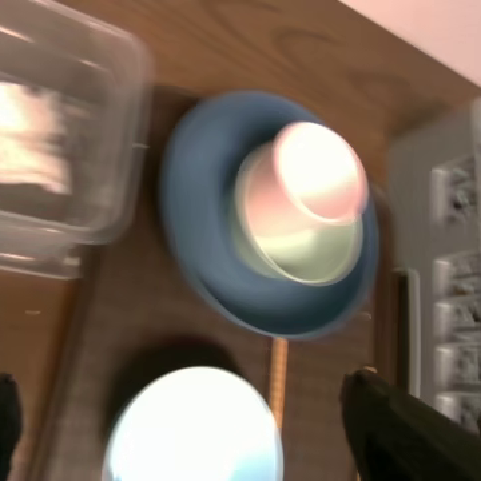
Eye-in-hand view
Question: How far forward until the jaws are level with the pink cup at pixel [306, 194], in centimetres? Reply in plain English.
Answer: The fingertips would draw even with the pink cup at pixel [306, 194] after a forward move of 23.1 cm.

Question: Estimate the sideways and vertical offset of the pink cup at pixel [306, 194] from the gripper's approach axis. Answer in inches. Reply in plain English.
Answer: The sideways and vertical offset from the gripper's axis to the pink cup at pixel [306, 194] is 3.7 in right and 1.5 in down.

